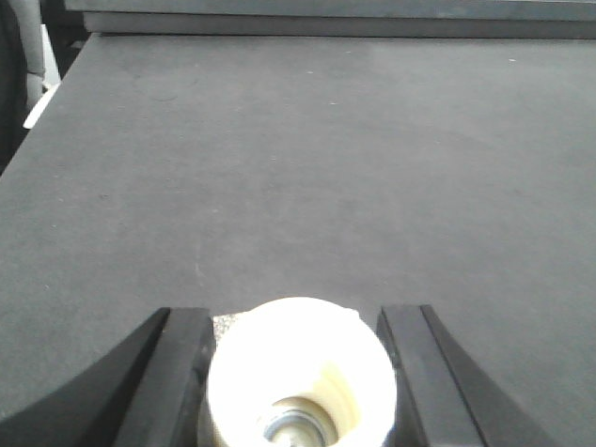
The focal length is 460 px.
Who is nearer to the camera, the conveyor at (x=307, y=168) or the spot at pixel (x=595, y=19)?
conveyor at (x=307, y=168)

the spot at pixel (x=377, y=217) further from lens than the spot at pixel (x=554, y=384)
Yes

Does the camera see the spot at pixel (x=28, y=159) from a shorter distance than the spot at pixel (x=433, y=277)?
No

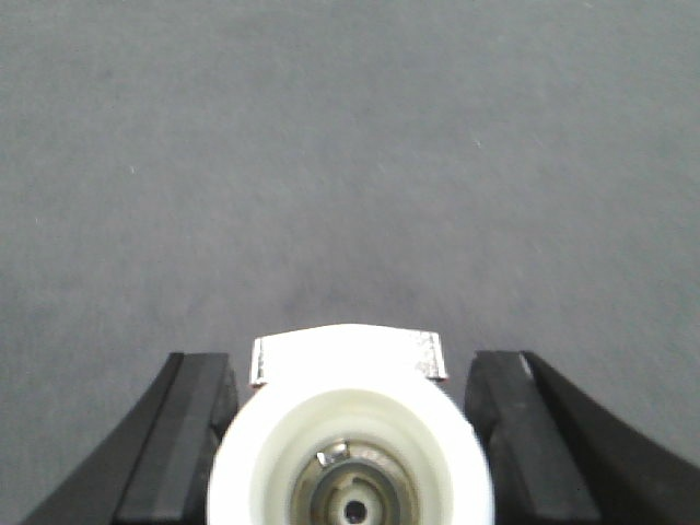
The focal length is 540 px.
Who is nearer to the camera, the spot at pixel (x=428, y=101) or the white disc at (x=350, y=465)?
white disc at (x=350, y=465)

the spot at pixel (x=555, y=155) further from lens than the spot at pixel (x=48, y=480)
Yes

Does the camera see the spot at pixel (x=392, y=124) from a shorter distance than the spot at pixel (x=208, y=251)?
No

